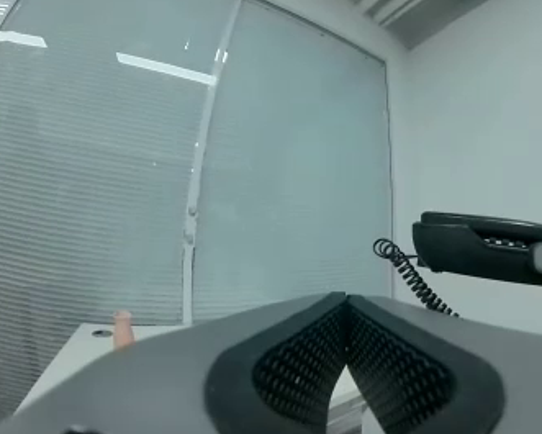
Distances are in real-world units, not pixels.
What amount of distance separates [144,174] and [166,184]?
83 millimetres

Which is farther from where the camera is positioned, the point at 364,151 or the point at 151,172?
the point at 364,151

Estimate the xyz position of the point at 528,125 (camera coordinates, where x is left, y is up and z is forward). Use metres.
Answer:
(-1.301, 0.447, 0.765)

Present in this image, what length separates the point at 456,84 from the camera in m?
1.15

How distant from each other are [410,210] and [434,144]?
1.531 ft

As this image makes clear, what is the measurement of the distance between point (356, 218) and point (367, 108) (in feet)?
2.23

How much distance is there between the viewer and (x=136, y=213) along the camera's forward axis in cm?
87.4

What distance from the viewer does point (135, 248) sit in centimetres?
87.0

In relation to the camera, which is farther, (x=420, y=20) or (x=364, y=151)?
(x=420, y=20)

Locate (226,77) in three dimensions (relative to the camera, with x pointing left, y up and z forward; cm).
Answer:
(21.9, 59.2, 100.1)

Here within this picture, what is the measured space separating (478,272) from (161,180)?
0.96 m

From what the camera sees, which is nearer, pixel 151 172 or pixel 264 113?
pixel 151 172

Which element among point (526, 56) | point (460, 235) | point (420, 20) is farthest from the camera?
point (420, 20)

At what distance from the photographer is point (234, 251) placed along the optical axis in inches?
39.51

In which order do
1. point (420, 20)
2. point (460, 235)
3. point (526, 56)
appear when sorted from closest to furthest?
point (460, 235) < point (526, 56) < point (420, 20)

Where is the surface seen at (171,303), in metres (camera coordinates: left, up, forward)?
(0.365, -0.312, 0.906)

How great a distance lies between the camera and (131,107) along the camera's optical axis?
33.99 inches

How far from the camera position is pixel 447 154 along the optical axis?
1201mm

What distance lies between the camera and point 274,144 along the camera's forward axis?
107.8 centimetres

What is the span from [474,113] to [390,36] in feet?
3.15

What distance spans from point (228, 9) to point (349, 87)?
787mm

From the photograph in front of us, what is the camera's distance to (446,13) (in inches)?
47.06

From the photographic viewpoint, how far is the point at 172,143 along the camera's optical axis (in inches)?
36.31
